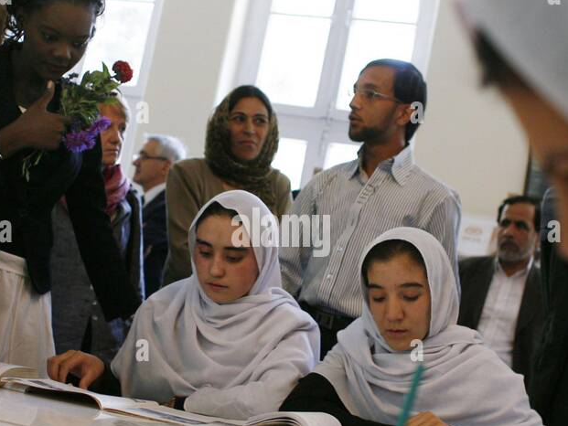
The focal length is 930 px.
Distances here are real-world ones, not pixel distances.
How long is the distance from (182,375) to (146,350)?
150 millimetres

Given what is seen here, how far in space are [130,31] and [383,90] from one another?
4.97 metres

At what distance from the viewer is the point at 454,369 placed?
2.50 m

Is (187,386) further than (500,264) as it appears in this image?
No

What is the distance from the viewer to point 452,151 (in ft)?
22.2

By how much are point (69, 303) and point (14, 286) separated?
928 mm

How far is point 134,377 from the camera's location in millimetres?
2801

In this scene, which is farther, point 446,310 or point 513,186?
point 513,186

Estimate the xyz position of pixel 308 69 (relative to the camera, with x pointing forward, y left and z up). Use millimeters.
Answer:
(7643, -200, 1157)

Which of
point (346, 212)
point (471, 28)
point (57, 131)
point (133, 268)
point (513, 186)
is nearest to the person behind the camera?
point (471, 28)

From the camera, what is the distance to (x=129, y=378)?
2.81 meters

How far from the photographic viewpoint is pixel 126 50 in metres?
8.06

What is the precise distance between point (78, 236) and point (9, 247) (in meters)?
0.31

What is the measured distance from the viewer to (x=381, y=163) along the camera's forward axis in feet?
11.5

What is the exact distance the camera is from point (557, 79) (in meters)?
0.61

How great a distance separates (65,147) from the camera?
9.28 feet

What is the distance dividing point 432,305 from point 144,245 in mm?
2414

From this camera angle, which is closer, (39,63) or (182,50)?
(39,63)

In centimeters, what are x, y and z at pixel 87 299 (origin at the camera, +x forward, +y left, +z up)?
(374, 79, -35)

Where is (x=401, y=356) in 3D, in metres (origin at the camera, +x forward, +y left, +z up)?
(2.56, -0.33, -0.40)

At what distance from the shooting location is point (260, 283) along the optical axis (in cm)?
291

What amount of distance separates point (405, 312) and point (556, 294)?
3.03 feet

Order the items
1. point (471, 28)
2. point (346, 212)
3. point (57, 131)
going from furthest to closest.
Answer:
1. point (346, 212)
2. point (57, 131)
3. point (471, 28)
